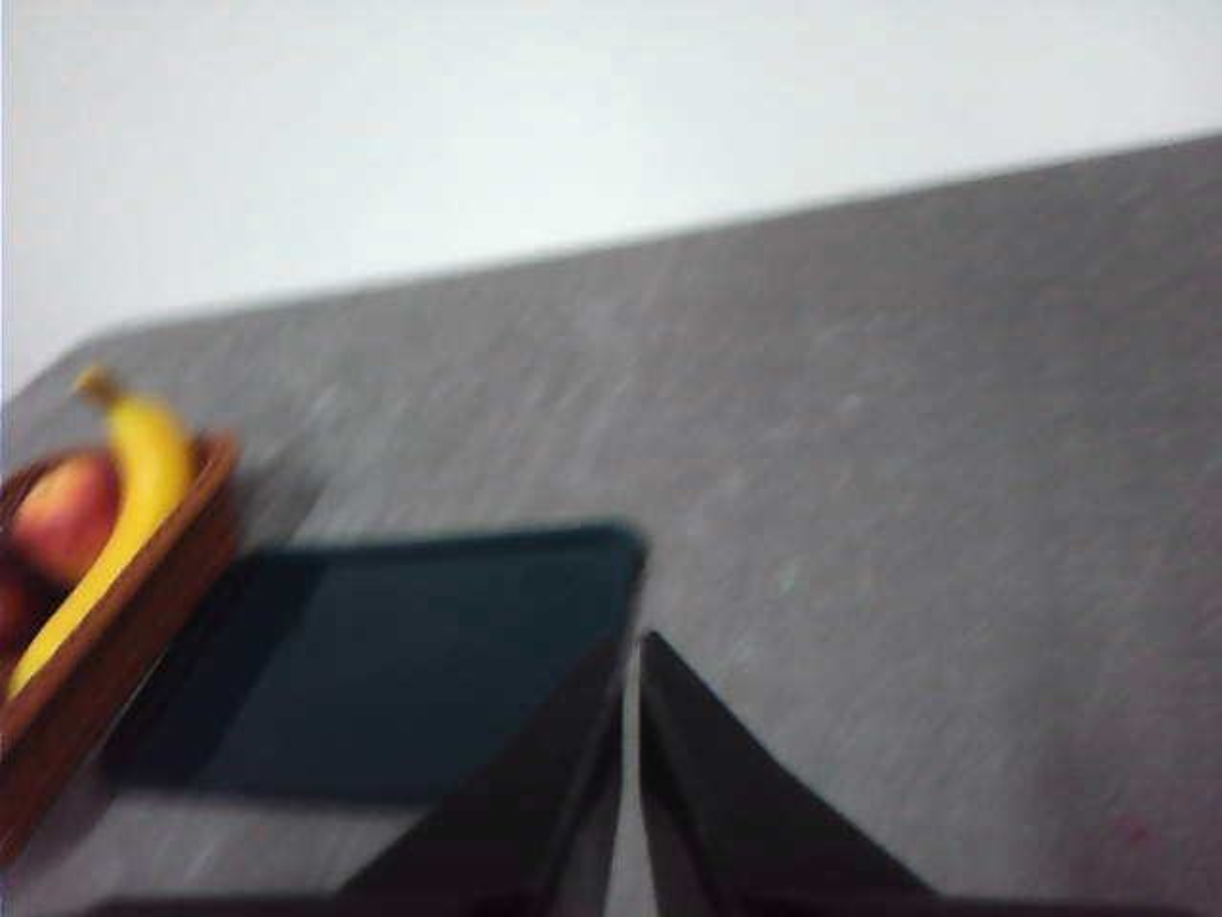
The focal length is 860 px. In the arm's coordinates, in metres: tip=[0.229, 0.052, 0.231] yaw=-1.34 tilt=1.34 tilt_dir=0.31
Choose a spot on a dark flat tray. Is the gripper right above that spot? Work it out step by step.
Dark flat tray: pixel (382, 669)
Where the gripper would land: below the image
Error right in the image ≈ -0.193 m
Error up in the image ≈ 0.208 m
Image right, in the arm's axes = (cos(yaw), sin(yaw)) = (cos(-1.34), sin(-1.34)) = (0.229, -0.973)
Image up, in the arm's axes = (-sin(yaw), cos(yaw)) = (0.973, 0.229)
Move = error right · image right + error up · image up = -0.193 · (0.229, -0.973) + 0.208 · (0.973, 0.229) = (0.158, 0.235) m
Target = tip + move = (0.229, 0.052) + (0.158, 0.235) = (0.387, 0.287) m
Distance to move = √(0.158² + 0.235²) = 0.283 m
Lined up (within 0.02 m)? 0.283 ≥ 0.02, so no
